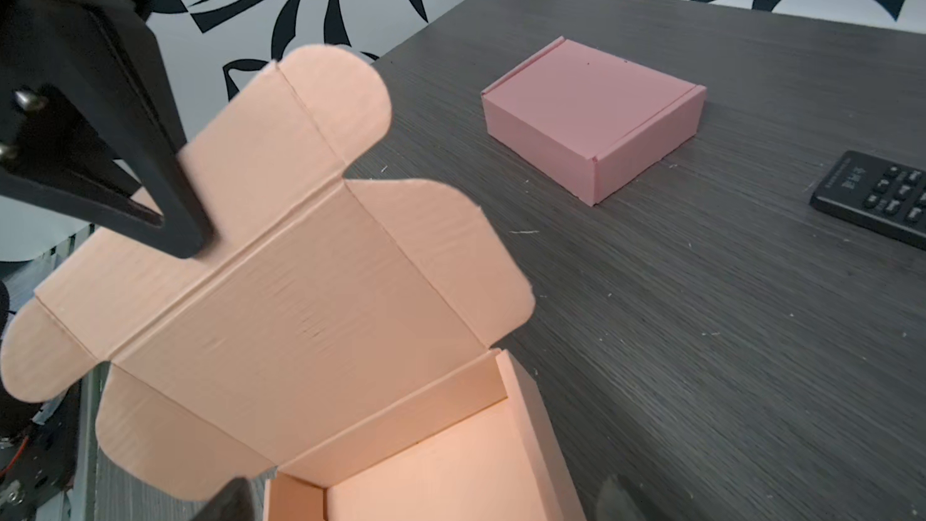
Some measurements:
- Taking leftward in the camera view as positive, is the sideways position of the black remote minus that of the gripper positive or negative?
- Negative
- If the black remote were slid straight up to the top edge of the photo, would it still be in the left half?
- No
